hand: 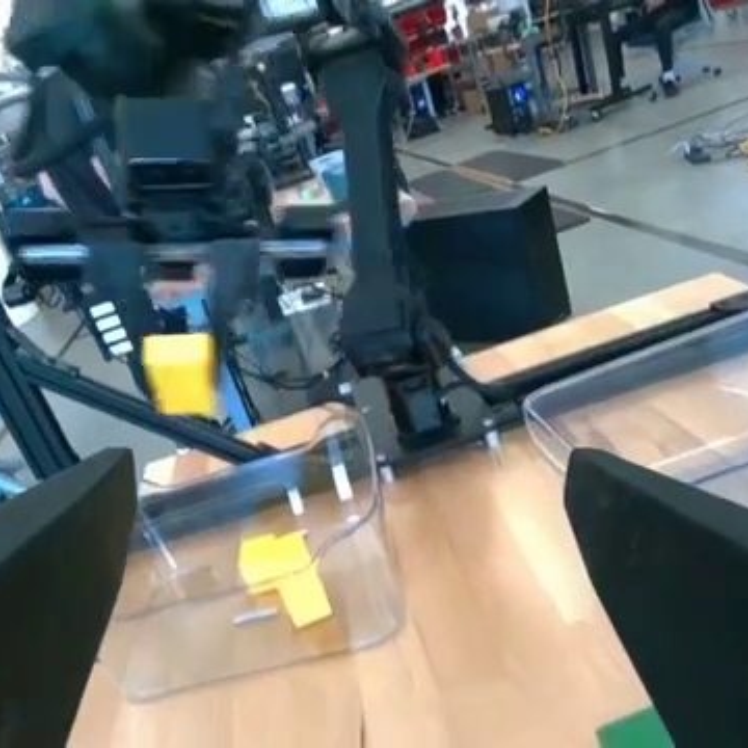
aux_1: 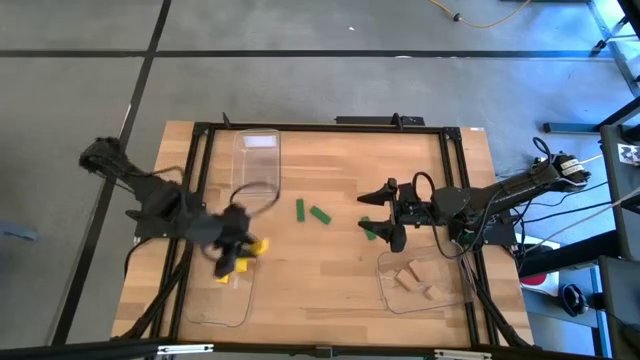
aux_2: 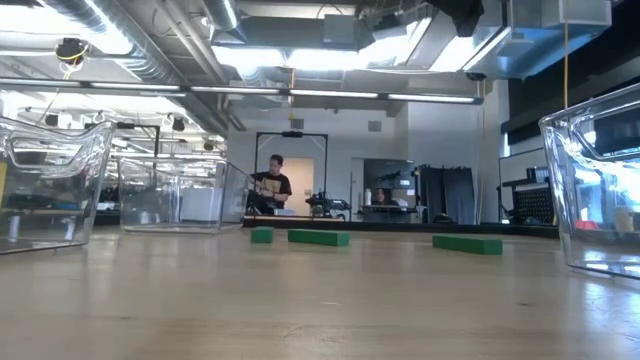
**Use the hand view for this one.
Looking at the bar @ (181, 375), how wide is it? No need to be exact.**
3 cm

